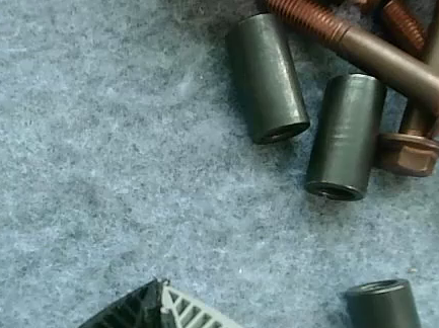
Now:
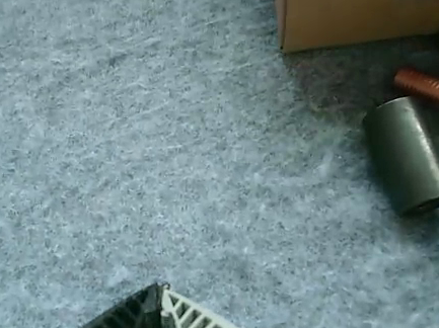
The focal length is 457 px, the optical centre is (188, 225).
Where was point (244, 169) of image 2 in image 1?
[98, 83]
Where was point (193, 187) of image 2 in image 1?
[38, 100]
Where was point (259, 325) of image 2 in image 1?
[106, 253]
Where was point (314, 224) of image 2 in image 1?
[170, 148]
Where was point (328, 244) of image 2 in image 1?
[183, 170]
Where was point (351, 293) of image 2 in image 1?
[201, 221]
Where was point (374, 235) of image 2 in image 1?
[229, 162]
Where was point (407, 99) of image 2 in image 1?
[268, 17]
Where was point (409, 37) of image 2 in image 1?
out of view
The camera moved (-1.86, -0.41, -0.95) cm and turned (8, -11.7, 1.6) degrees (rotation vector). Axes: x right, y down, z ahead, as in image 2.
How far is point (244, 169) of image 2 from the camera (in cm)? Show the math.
Match in image 1: (98, 83)
Lens distortion: small
Without the rotation = (98, 83) rotated by (-8, 11.7, -1.6) degrees = (191, 154)
Disparity in x = 191 - 244 = -53 px
Pixels from centre = 191 - 188 = 3 px
Depth = (focal length * move right - pixels from centre * move ahead) / disparity = (457 * (-1.86) - 3 * (-0.95)) / (-53) = (-850.02 - (-2.85)) / (-53) = -847.17 / (-53) = 16.0 cm
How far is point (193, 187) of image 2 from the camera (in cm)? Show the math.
Match in image 1: (38, 100)
Lens distortion: small
Without the rotation = (38, 100) rotated by (-8, 11.7, -1.6) degrees = (137, 173)
Disparity in x = 137 - 193 = -56 px
Pixels from centre = 137 - 188 = -51 px
Depth = (focal length * move right - pixels from centre * move ahead) / disparity = (457 * (-1.86) - (-51) * (-0.95)) / (-56) = (-850.02 - 48.45) / (-56) = -898.47 / (-56) = 16.0 cm
